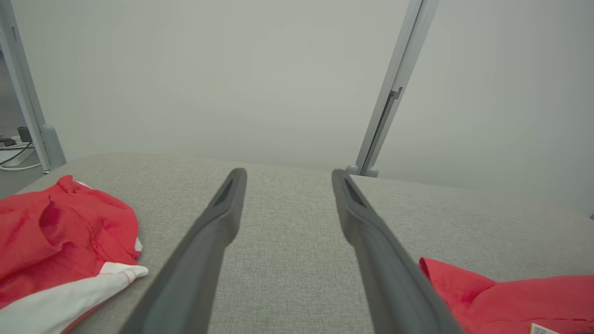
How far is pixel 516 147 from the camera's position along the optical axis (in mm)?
722

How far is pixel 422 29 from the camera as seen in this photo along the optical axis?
55.9 centimetres

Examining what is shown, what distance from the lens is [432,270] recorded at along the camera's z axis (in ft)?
0.76

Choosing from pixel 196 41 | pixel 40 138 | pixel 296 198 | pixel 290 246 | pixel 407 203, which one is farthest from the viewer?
pixel 40 138

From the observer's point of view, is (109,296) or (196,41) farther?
(196,41)

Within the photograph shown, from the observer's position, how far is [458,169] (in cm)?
76.5

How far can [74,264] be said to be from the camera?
0.18 meters

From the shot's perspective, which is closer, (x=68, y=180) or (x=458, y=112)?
(x=68, y=180)

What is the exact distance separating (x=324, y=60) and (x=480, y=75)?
1.440 ft

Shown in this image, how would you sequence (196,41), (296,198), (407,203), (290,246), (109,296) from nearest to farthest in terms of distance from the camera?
1. (109,296)
2. (290,246)
3. (296,198)
4. (407,203)
5. (196,41)

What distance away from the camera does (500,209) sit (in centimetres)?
41.0

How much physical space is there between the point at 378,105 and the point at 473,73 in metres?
0.27

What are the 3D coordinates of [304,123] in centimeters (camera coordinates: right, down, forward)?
(2.5, -11.0, 67.6)

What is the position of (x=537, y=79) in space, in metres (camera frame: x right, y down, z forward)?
(0.691, -0.235, 0.616)

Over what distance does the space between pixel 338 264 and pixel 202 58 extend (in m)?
0.58

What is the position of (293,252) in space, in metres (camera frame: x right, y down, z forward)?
(-0.003, 0.100, 0.249)

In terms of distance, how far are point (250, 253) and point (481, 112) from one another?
77.4 centimetres

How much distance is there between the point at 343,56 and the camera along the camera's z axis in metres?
0.59

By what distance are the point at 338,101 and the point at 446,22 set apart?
323 mm

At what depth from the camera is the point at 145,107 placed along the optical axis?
0.64m

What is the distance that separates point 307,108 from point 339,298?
52.3 centimetres

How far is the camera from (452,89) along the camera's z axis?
63.3 cm

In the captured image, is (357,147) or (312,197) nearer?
(312,197)
